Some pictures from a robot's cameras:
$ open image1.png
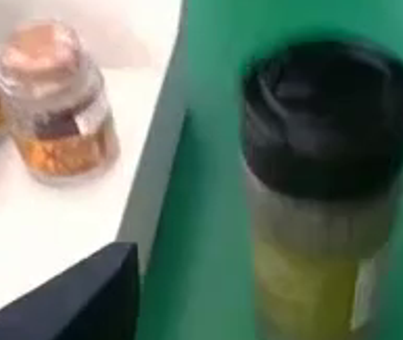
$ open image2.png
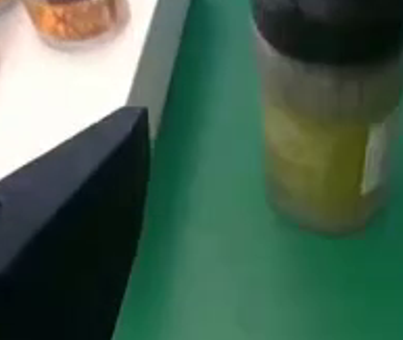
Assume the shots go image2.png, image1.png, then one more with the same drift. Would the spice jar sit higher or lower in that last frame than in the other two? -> Lower
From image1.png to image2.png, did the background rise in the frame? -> Yes
